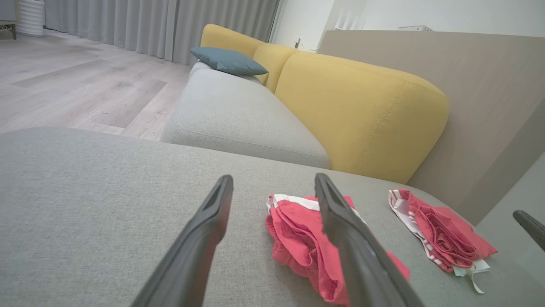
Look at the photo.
Operator: Out of the spot at x=78, y=134 and the spot at x=161, y=107, which is closer in?
A: the spot at x=78, y=134 B: the spot at x=161, y=107
Robot: A: the spot at x=78, y=134
Operator: Out of the spot at x=330, y=280 and the spot at x=119, y=58, which is closer in?
A: the spot at x=330, y=280 B: the spot at x=119, y=58
Robot: A: the spot at x=330, y=280
Operator: Out of the spot at x=466, y=118 and the spot at x=225, y=21, which is closer in?
A: the spot at x=225, y=21 B: the spot at x=466, y=118
Robot: B: the spot at x=466, y=118
